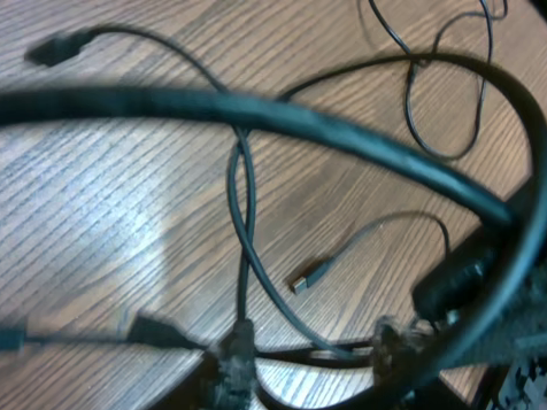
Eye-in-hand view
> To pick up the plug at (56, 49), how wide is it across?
Close to 1.9 cm.
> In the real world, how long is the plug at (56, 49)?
Approximately 4.5 cm.
